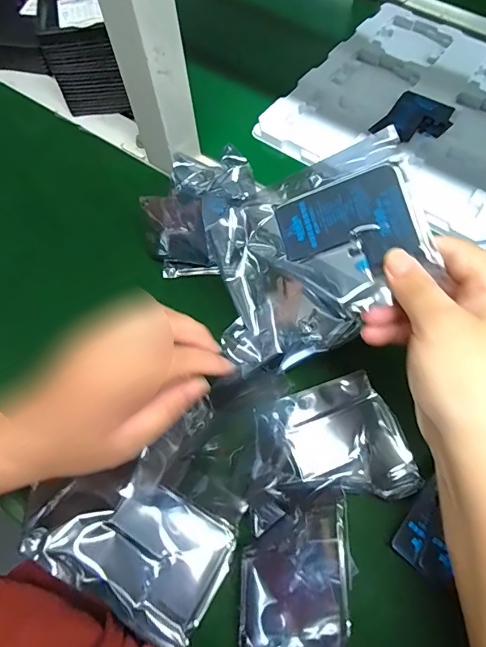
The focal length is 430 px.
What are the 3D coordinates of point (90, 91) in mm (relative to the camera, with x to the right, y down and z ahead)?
(-163, -252, 463)

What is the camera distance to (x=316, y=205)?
245 millimetres

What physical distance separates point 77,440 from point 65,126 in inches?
15.36

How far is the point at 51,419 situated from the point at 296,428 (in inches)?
6.38

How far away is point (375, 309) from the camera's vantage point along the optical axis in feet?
0.76

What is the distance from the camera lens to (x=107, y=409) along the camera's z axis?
237mm

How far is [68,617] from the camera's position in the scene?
252 mm

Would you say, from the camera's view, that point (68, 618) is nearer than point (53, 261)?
Yes

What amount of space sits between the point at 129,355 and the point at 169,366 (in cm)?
2.2

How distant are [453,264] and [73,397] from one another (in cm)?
21.0

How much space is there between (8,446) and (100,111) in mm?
388

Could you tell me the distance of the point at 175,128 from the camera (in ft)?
1.29

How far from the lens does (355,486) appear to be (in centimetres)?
30.4

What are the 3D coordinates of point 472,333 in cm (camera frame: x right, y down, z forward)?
(10.0, 0.4, 17.9)

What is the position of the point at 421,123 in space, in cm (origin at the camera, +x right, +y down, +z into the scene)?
(19.8, -22.2, 44.3)

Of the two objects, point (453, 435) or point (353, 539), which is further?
point (353, 539)

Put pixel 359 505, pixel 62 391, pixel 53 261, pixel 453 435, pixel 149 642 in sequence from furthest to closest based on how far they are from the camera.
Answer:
pixel 53 261, pixel 359 505, pixel 149 642, pixel 62 391, pixel 453 435

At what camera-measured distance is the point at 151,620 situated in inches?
11.00

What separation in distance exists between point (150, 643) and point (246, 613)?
2.24 inches

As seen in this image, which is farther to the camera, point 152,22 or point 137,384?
point 152,22

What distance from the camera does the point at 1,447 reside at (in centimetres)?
24.8

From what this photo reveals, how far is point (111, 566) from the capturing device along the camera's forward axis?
0.29 meters

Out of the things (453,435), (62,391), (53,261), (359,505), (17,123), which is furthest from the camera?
(17,123)
